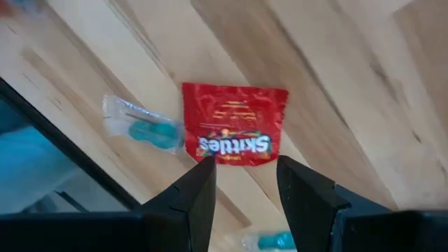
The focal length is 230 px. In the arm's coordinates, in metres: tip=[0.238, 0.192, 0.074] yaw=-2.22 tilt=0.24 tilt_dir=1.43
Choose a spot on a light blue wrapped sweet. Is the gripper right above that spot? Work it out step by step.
Light blue wrapped sweet: pixel (143, 129)
Going straight down, the gripper lands at: (263, 104)
Error right in the image: about -0.106 m
Error up in the image: about -0.030 m
Image right, in the arm's axes = (cos(yaw), sin(yaw)) = (cos(-2.22), sin(-2.22)) = (-0.605, -0.797)
Image up, in the arm's axes = (-sin(yaw), cos(yaw)) = (0.797, -0.605)
Move = error right * image right + error up * image up = -0.106 * (-0.605, -0.797) + (-0.030) * (0.797, -0.605) = (0.040, 0.103) m
Target = tip + move = (0.238, 0.192) + (0.040, 0.103) = (0.278, 0.295) m
Length of the move = sqrt(0.040^2 + 0.103^2) = 0.110 m
Lined up (within 0.02 m)? 0.110 >= 0.02, so no
